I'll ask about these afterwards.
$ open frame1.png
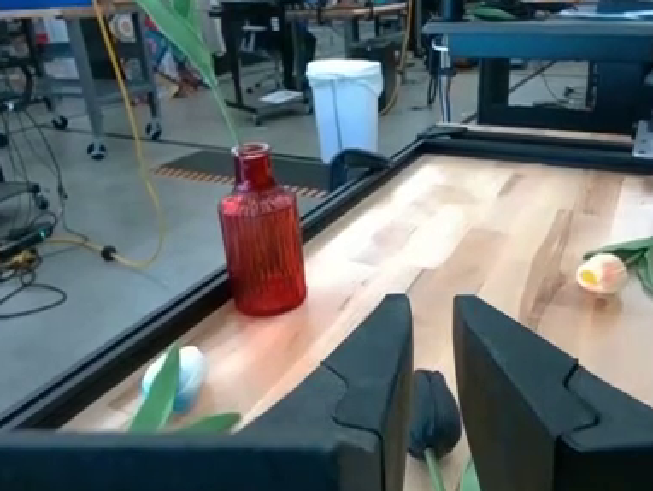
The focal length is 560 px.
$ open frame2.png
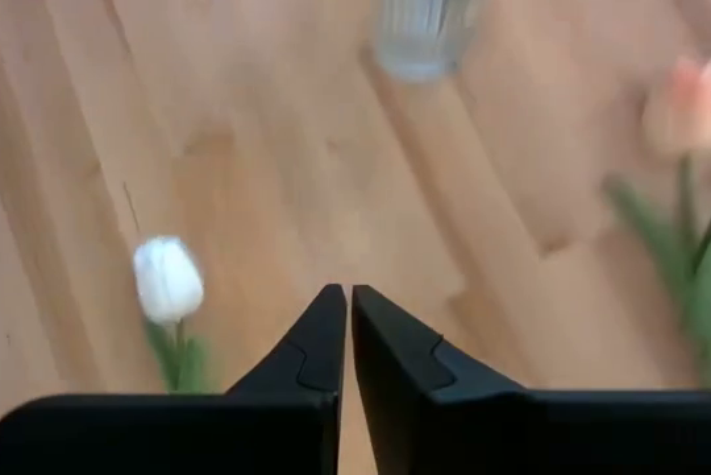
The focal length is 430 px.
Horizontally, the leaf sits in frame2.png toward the right.
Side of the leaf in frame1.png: left.
